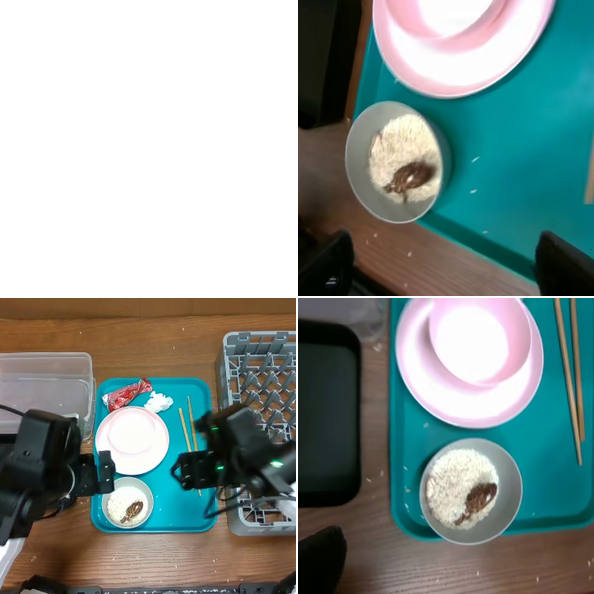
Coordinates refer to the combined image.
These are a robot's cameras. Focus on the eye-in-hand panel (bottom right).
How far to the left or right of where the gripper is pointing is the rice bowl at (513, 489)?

My estimate is 4.9 centimetres right.

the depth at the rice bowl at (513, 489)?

Looks like 32.9 centimetres.

